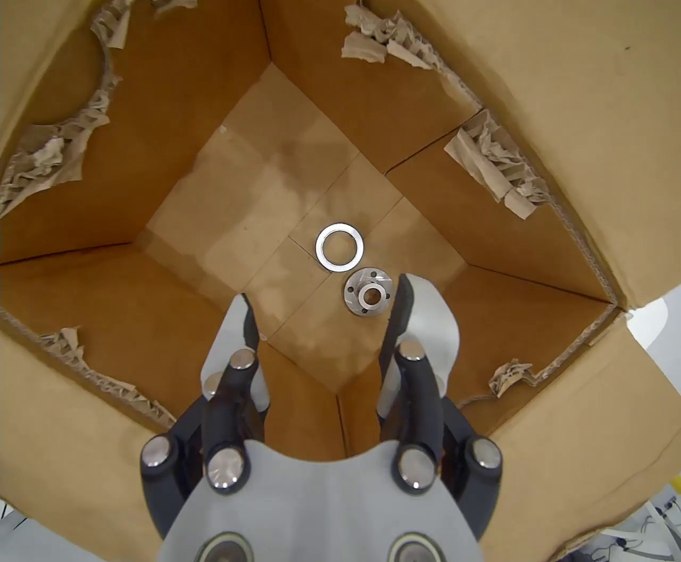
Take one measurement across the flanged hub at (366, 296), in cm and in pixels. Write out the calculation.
Actual size ≈ 5.5 cm
Opposite edges: (361, 316), (374, 268)
Size in pixels = √((374 - 361)² + (316 - 268)²) = 50 px
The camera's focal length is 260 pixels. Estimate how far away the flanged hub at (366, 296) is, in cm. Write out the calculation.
Distance from the camera = focal length × actual size / size in pixels = 260 × 5.5 / 50 = 28.6 cm
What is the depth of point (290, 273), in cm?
27.7
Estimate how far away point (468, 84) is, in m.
0.105
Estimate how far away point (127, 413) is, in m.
0.132
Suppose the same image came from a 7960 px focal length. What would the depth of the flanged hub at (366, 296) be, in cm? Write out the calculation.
Distance from the camera = focal length × actual size / size in pixels = 7960 × 5.5 / 50 = 875.6 cm
